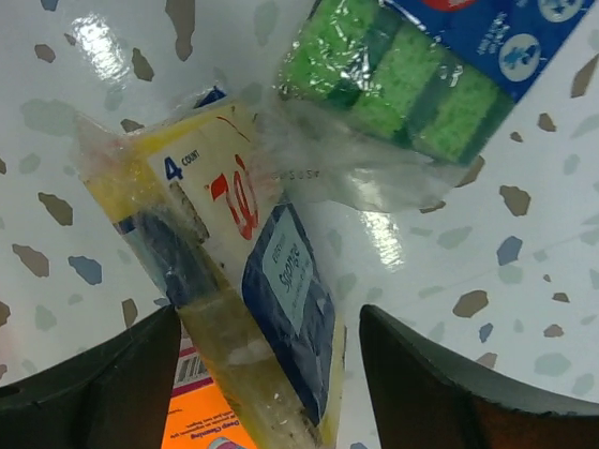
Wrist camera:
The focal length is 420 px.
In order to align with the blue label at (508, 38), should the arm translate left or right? right
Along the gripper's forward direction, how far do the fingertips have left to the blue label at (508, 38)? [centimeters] ~3.2 centimeters
